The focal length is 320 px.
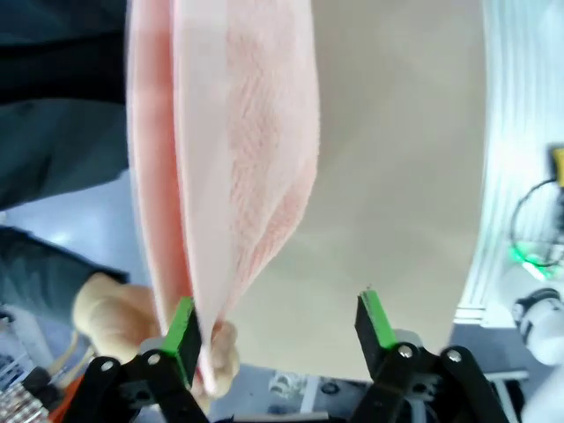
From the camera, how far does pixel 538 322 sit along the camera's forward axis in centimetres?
44.7

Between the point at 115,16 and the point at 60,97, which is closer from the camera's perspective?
the point at 60,97

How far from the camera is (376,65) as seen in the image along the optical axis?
442 millimetres

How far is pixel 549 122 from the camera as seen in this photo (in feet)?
1.64

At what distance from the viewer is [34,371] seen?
1.78m

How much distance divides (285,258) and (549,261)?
619mm

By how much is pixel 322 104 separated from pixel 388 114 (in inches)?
4.09

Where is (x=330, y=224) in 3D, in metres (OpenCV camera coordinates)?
(0.085, 0.014, 0.542)

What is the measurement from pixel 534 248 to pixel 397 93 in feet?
1.69

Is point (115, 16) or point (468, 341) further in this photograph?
point (468, 341)

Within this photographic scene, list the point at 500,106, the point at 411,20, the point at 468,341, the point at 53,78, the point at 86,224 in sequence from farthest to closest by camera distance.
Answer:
the point at 86,224 > the point at 468,341 > the point at 500,106 > the point at 411,20 > the point at 53,78

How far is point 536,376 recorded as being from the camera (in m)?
1.48

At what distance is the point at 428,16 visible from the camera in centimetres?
39.4

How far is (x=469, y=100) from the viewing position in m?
0.42

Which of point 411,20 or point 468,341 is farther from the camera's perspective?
point 468,341

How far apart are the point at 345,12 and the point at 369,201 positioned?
311 millimetres

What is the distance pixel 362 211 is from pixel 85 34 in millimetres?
537

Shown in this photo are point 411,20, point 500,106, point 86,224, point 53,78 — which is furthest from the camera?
point 86,224

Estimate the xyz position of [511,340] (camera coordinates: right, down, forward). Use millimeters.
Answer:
(1386, 748, 1462)

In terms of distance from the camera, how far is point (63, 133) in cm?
39.7

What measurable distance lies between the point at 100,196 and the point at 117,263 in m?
0.44

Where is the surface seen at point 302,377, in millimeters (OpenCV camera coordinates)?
(124, 928, 1679)

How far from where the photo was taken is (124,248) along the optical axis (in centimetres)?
181.3
